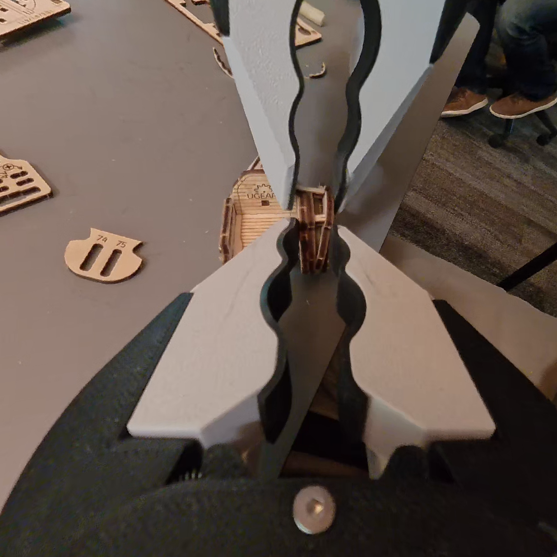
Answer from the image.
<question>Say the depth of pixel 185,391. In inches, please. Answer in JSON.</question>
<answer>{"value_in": 2.9}</answer>
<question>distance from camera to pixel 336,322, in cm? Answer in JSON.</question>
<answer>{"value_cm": 16.4}</answer>
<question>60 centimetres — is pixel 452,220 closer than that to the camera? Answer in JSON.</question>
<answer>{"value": false}</answer>
